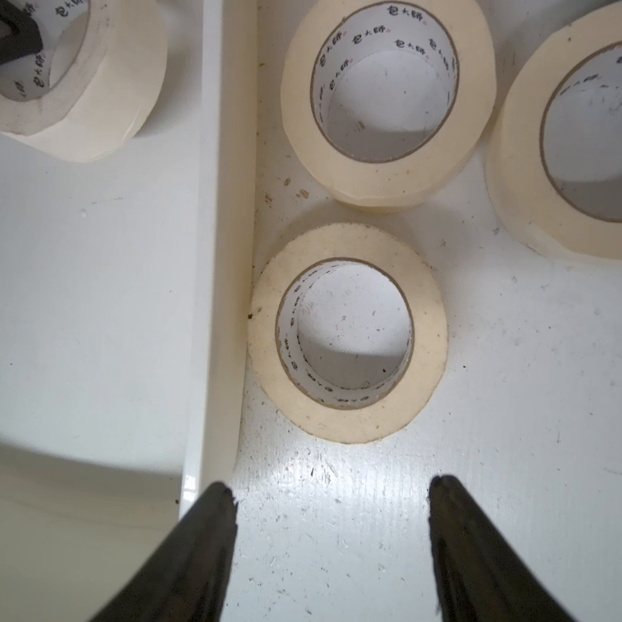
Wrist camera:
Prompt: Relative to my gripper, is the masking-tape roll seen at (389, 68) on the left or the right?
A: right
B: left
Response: A

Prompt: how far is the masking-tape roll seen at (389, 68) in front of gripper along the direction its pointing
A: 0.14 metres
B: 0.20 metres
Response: B

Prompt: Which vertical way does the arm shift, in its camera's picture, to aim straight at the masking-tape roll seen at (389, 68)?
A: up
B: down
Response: A

